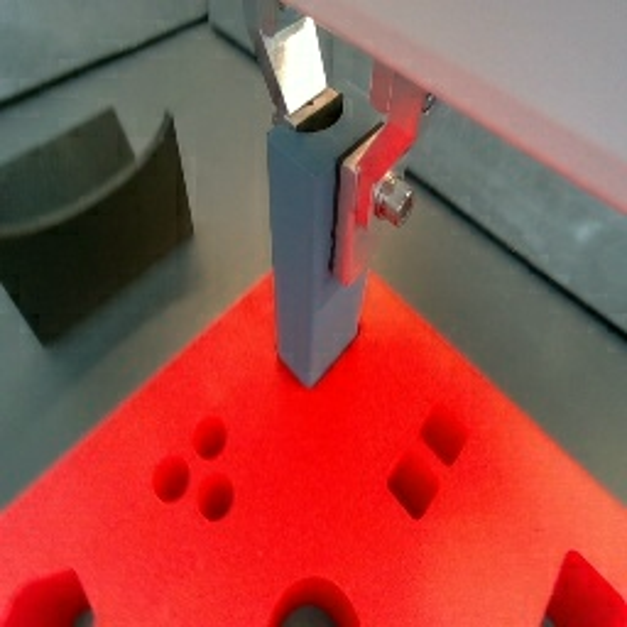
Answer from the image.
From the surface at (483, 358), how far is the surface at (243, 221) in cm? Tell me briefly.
Somewhere around 19.1 centimetres.

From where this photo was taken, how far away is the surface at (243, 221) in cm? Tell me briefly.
30.4 centimetres, roughly.

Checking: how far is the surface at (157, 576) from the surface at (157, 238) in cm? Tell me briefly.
Roughly 18.2 centimetres in a straight line.

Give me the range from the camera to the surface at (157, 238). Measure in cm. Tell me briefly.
The camera is 27.3 centimetres from the surface at (157, 238).

